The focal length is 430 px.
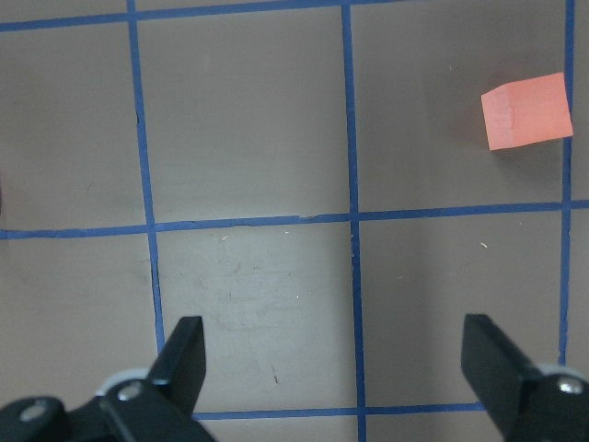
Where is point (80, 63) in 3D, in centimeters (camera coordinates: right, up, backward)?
(-25.2, 17.7, -48.8)

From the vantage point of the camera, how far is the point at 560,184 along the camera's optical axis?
48.6 centimetres

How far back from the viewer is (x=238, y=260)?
1.669 ft

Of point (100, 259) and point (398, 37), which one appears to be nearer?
point (398, 37)

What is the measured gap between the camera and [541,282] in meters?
0.50

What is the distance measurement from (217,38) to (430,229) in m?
0.32

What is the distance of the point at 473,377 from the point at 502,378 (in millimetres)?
22

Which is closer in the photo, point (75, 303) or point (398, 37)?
point (398, 37)

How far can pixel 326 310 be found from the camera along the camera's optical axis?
20.17 inches

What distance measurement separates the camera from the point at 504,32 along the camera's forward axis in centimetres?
46.9

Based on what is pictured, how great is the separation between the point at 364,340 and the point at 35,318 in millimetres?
403

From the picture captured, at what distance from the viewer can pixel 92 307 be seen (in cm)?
52.2

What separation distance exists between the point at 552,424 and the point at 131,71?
1.692 feet

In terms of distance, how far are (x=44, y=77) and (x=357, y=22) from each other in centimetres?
36.1

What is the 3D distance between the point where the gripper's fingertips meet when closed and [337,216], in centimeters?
34.3

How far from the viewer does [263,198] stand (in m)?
0.50

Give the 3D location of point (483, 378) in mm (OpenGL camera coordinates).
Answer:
(54, -47, -127)

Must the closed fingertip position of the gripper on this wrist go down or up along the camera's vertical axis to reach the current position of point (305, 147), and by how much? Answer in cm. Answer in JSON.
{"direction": "up", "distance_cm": 12.0}

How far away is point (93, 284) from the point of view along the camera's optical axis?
51.9 centimetres

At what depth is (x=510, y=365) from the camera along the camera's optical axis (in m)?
0.11

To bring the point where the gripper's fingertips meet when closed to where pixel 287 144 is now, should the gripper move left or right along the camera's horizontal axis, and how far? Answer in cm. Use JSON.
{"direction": "left", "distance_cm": 2.8}

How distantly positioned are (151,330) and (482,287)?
15.68 inches

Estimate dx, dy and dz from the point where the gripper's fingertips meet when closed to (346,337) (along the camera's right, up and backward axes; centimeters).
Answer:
(4.2, -10.2, -35.6)

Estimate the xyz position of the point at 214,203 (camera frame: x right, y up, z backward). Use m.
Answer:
(-0.102, 0.019, -0.502)

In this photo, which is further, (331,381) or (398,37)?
(331,381)
